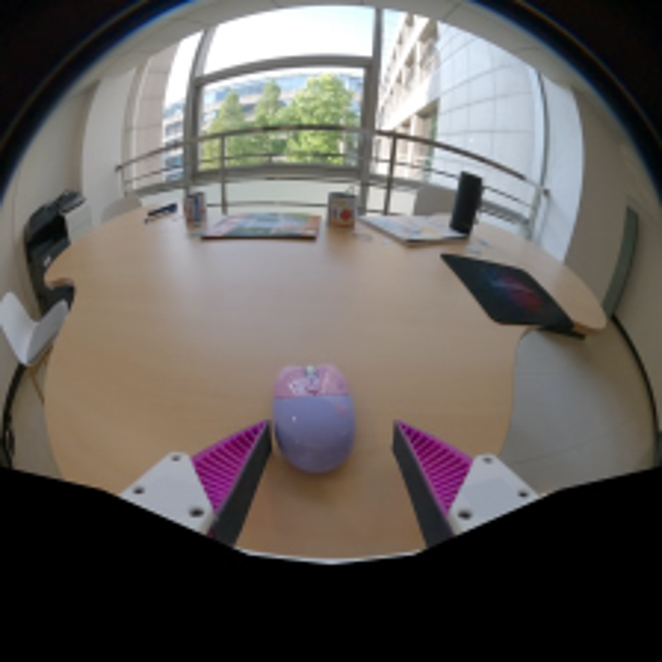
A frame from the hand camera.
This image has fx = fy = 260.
Q: Judging by the image, how wide do you think the mouse is?
A: 54 mm B: 28 mm C: 14 mm D: 107 mm
A: A
Q: Where along the depth axis is the mouse, counting from the camera?
A: 382 mm B: 177 mm C: 827 mm D: 1791 mm
A: B
